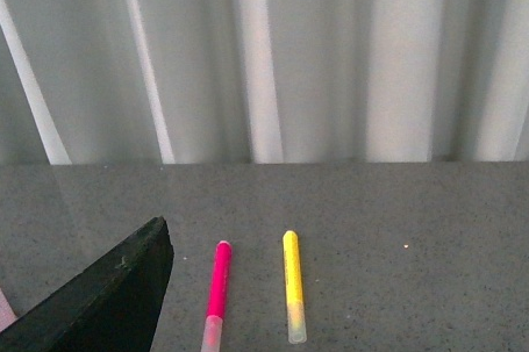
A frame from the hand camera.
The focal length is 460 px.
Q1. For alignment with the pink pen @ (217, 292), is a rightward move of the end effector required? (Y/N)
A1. N

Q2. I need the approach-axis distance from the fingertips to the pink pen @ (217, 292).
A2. 227 mm

